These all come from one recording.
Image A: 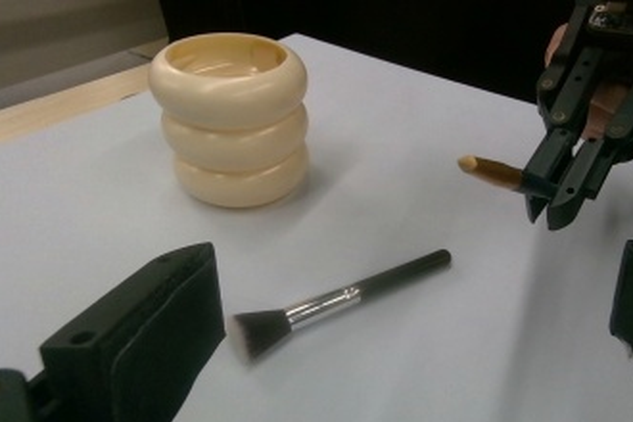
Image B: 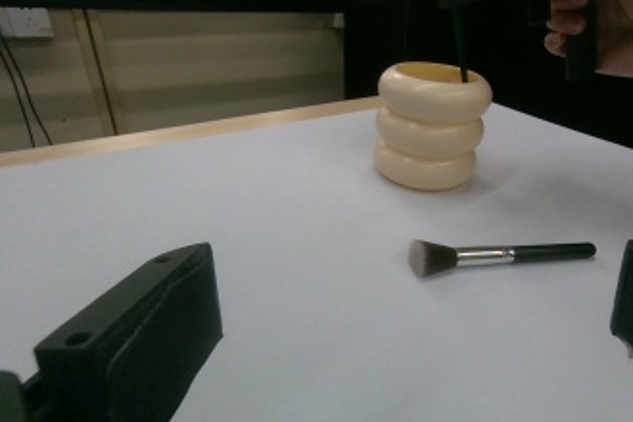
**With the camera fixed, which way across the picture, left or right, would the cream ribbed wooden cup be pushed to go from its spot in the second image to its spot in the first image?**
left

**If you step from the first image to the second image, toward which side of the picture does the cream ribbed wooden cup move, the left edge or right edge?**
right edge

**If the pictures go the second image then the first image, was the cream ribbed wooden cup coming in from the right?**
yes

